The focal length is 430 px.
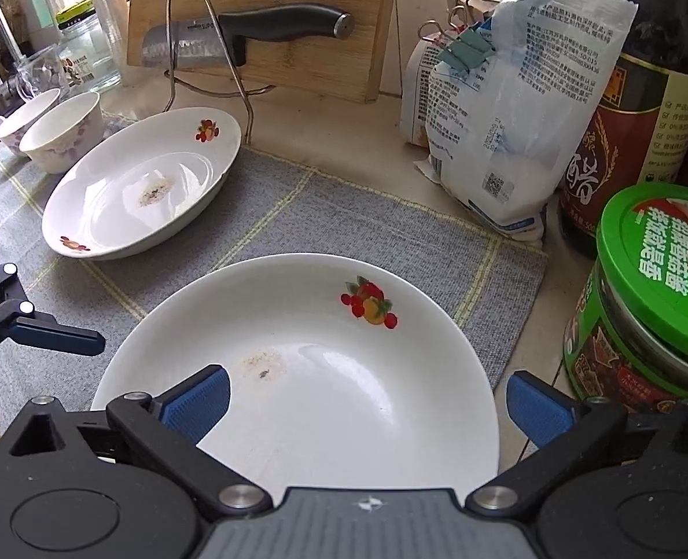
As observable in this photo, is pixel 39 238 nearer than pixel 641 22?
No

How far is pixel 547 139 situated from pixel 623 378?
0.12m

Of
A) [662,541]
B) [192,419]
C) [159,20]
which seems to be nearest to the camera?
[662,541]

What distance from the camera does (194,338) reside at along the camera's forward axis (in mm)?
212

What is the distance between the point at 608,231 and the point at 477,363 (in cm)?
7.3

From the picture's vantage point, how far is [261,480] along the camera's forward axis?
0.579 feet

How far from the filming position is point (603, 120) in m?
0.17

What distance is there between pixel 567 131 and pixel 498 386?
0.13 meters

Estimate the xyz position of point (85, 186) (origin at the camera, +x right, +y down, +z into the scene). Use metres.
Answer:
(-0.230, -0.080, 0.327)

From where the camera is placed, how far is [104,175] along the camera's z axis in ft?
1.11

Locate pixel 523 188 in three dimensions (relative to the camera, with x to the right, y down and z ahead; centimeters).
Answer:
(9.4, -4.8, 21.0)

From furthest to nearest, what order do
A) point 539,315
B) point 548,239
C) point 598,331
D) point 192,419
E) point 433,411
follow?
point 548,239 → point 539,315 → point 433,411 → point 598,331 → point 192,419

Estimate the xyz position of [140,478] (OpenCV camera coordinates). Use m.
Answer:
(-0.032, 0.031, 0.057)

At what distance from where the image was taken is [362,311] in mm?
206

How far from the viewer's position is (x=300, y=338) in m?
0.22

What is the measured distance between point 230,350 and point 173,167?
193mm

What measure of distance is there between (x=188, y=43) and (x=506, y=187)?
1.021ft

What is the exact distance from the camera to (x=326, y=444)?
18.4 cm

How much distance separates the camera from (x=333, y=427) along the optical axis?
0.19 m

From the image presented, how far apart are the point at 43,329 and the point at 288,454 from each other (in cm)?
13.7

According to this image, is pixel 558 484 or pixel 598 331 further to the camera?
pixel 598 331

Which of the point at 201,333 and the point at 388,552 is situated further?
the point at 201,333

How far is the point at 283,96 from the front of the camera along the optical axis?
40.2 centimetres
